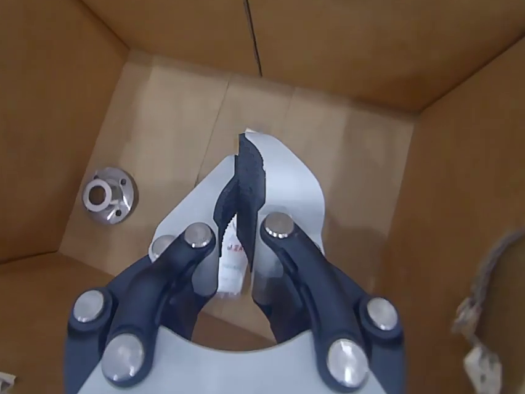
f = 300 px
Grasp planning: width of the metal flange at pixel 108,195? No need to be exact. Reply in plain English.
Looks like 5 centimetres.
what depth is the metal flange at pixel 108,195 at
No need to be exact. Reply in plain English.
27 centimetres or so.
